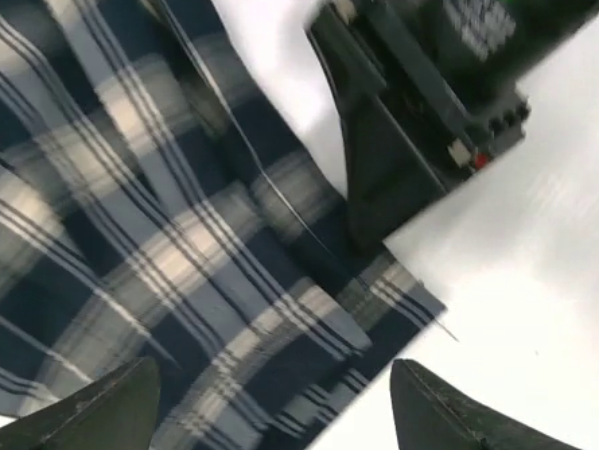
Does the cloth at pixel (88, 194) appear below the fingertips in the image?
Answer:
no
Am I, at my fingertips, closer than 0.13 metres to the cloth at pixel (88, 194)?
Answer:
no
